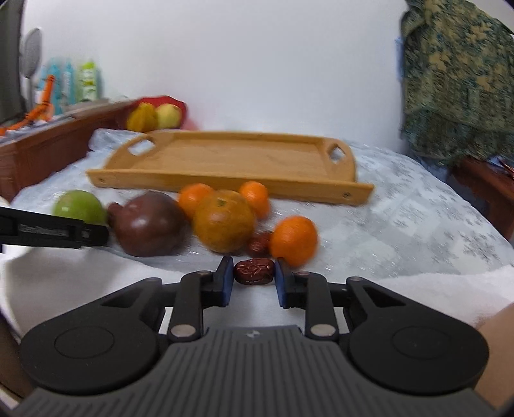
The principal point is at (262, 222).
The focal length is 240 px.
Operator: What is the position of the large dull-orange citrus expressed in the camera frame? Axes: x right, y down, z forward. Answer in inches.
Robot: (-0.9, 0.6, 6.9)
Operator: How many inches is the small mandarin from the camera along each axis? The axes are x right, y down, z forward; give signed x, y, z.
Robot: (1.1, 1.0, 6.7)
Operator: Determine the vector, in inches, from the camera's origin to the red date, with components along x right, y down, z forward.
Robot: (0.0, 1.5, 5.3)
